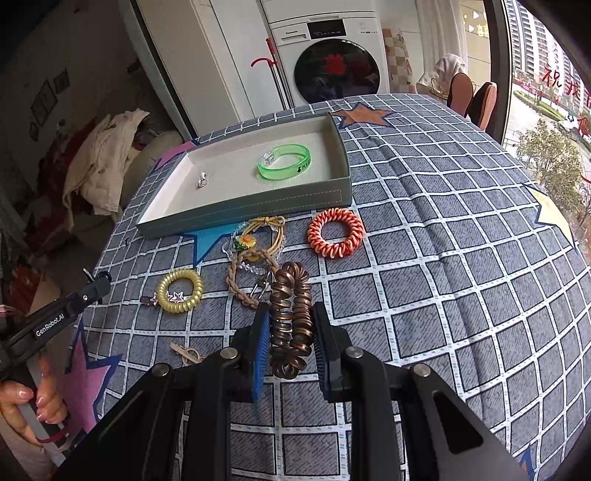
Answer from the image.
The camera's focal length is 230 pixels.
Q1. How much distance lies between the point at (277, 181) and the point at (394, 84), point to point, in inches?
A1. around 53.1 in

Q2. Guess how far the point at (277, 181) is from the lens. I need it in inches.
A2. around 11.2 in

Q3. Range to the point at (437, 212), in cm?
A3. around 19.4 cm

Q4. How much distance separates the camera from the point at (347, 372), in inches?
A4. around 2.7 in

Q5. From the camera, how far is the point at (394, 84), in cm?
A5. around 99.4 cm

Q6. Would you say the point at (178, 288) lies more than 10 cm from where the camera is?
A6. yep

